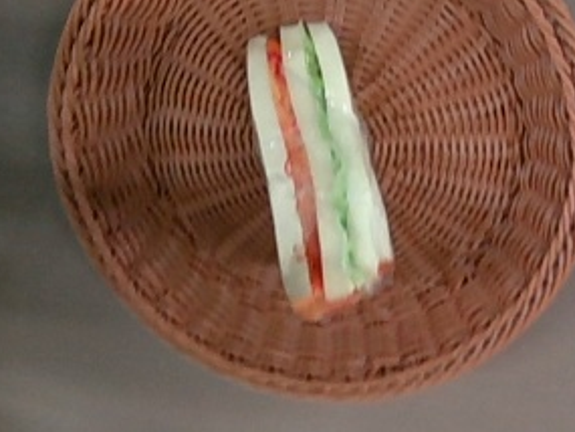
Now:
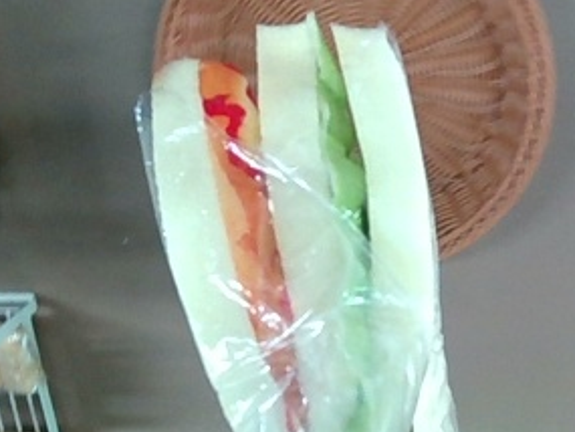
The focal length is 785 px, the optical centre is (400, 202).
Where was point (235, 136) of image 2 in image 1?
moved
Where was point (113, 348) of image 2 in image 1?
out of view
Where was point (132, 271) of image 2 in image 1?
out of view
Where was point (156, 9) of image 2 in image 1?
out of view
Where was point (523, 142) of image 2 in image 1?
[544, 264]
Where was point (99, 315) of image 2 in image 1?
out of view
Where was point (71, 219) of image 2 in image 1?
out of view
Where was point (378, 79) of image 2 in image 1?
moved
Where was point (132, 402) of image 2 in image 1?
out of view
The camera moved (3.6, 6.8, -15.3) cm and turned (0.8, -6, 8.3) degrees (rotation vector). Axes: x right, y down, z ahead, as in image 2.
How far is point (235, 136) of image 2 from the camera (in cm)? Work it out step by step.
In image 1: it moved, so can't triangulate
Estimated depth ≈ 16.2 cm
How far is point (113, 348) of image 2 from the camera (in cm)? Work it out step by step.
In image 1: out of view, so can't triangulate
Estimated depth ≈ 73.7 cm
